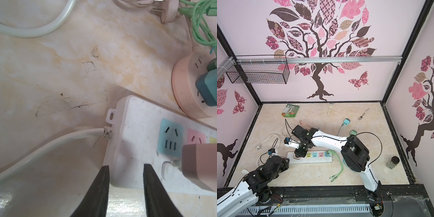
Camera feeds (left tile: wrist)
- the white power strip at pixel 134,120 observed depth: 117mm
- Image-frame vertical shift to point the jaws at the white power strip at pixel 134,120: Up
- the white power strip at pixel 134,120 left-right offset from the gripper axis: Right 10mm
